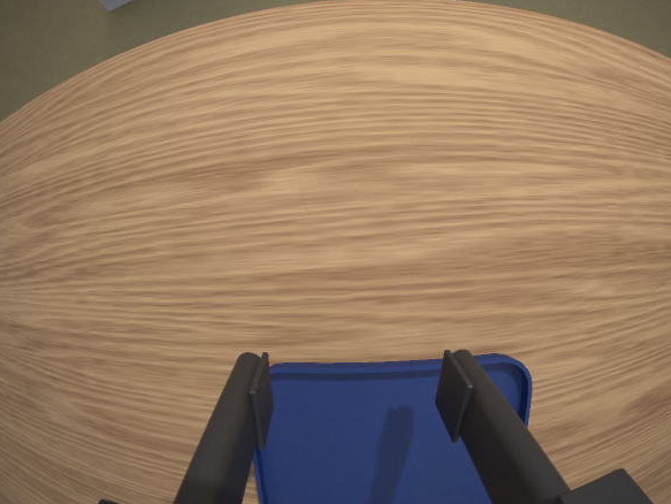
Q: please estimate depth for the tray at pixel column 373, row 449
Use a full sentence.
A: The scene depth at the tray at pixel column 373, row 449 is 145 mm.
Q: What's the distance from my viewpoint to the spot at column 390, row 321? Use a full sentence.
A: From the viewpoint of this photo, the spot at column 390, row 321 is 153 mm away.
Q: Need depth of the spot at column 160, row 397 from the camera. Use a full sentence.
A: Seen from the camera, the spot at column 160, row 397 lies at a depth of 159 mm.
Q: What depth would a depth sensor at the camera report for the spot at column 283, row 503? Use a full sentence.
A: From where the picture was taken, the spot at column 283, row 503 is about 145 mm away.
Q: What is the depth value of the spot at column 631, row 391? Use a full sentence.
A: In this image, the depth of the spot at column 631, row 391 is roughly 135 mm.
